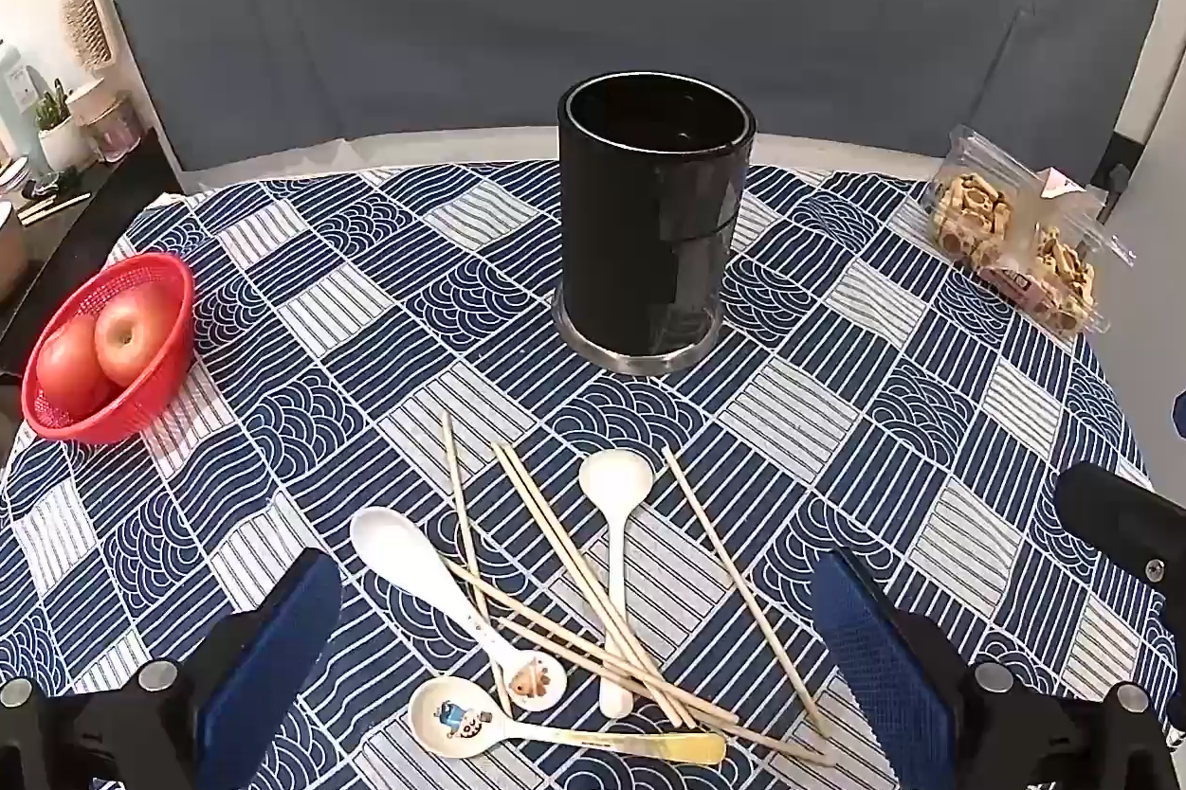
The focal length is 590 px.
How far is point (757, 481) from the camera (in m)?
0.332
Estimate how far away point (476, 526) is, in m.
0.318
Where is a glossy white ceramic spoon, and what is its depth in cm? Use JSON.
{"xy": [456, 720], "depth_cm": 25.2}
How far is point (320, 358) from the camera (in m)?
0.390
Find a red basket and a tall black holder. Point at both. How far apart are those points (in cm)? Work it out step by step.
Red basket: pixel (139, 403), depth ≈ 31.8 cm
Tall black holder: pixel (656, 130), depth ≈ 33.2 cm
Difference across the image ≈ 38.5 cm
Depth difference = 33.2 − 31.8 = 1.4 cm
Straight-line distance = √(difference across the image² + depth difference²) = √(38.5² + 1.4²) = 38.5 cm
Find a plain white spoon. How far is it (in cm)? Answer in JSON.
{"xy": [392, 545], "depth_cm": 29.1}
